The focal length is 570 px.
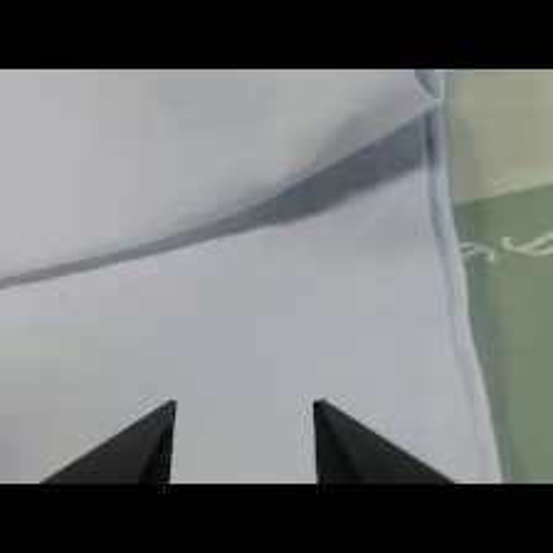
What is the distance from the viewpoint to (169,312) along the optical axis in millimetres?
311

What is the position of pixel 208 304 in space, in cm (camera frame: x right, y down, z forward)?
(-1.7, -0.1, 29.7)

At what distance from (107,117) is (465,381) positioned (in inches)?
8.54

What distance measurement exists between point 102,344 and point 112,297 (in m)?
0.028

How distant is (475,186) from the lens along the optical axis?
21.3 centimetres

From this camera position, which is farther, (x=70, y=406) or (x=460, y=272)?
(x=70, y=406)

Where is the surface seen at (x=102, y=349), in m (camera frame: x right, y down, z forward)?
(-0.080, 0.024, 0.327)

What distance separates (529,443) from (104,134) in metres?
0.247

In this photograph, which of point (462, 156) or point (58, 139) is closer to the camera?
point (462, 156)

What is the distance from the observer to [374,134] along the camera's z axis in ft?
0.746

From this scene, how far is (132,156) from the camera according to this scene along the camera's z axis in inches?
11.52

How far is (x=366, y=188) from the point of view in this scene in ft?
0.774

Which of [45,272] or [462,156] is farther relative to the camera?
[45,272]

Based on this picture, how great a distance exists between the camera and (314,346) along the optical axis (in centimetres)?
26.8

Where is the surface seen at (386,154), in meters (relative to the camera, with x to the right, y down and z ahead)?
(0.059, -0.062, 0.228)

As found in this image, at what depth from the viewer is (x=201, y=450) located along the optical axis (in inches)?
12.36

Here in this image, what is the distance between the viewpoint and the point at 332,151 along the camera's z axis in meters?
0.238

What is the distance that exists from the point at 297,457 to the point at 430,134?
164mm

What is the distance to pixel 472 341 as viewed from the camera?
0.747 feet

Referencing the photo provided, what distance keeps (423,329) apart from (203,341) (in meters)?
0.117

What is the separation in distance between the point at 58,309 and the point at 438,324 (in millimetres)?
213
